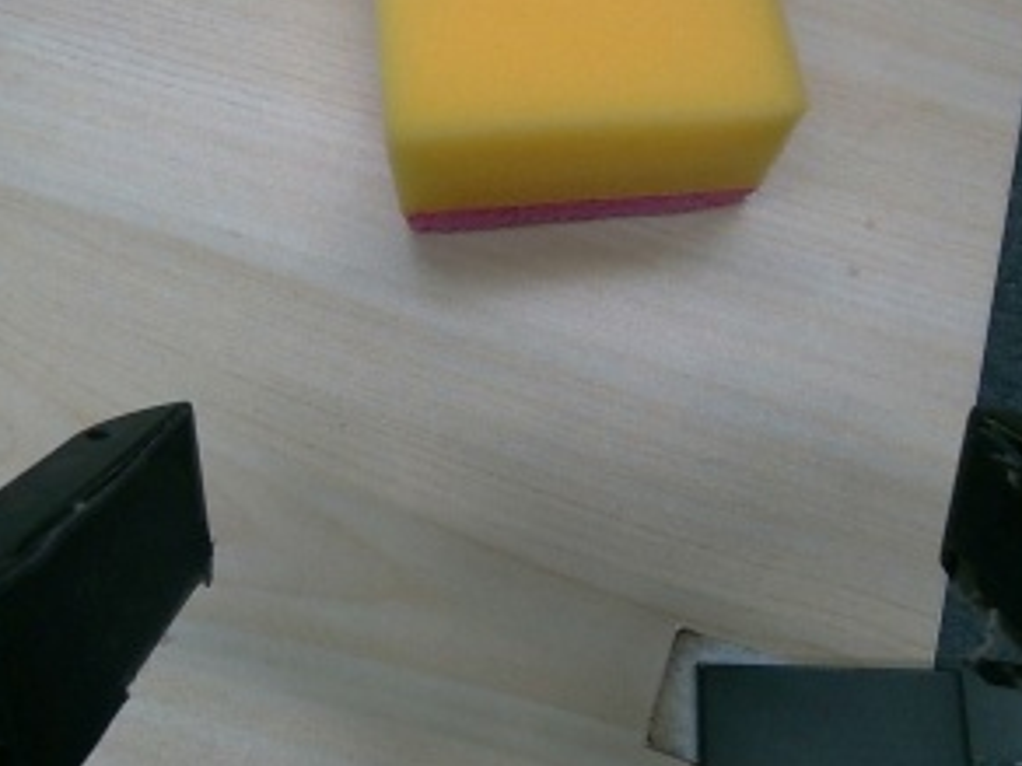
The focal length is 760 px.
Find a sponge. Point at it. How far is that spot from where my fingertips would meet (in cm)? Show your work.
Where the fingertips would meet: at (566, 425), depth ≈ 11.2 cm
Sponge: at (596, 96), depth ≈ 12.2 cm
Ahead = object depth - fingertip depth = 12.2 - 11.2 = 1.0 cm
Right of the fingertips ≈ 0.6 cm
Down from the fingertips ≈ -5.2 cm
Distance = √(ahead² + right² + down²) = √(1.0² + 0.6² + (-5.2)²) = 5.3 cm
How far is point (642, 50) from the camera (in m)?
0.124
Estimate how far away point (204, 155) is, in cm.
15.3
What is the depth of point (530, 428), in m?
0.142
